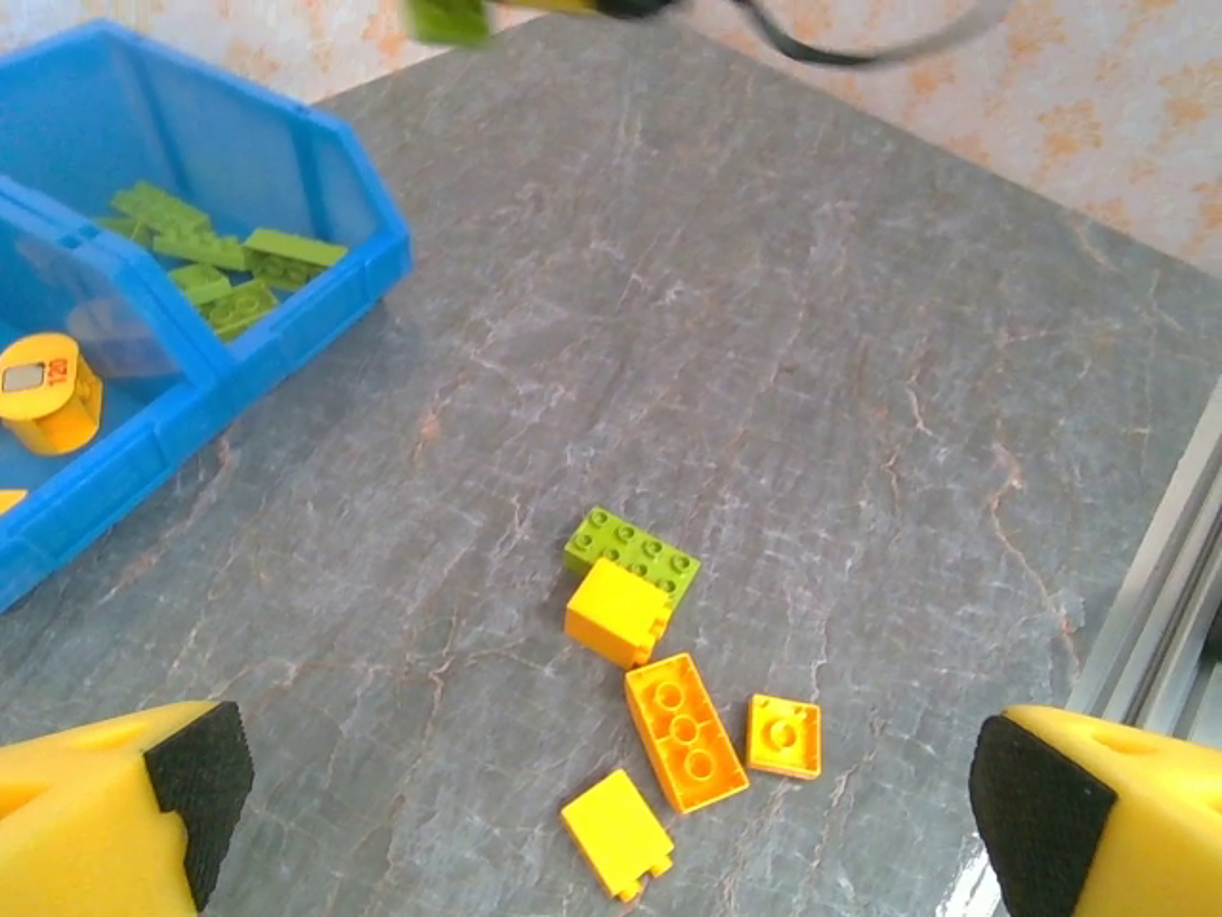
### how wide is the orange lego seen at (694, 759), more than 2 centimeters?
yes

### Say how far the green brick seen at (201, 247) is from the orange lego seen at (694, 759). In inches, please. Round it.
17 inches

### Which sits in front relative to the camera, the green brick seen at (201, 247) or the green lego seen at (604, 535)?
the green lego

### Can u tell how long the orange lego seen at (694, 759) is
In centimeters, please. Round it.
6 centimeters

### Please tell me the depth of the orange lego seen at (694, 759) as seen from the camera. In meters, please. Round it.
0.33 meters

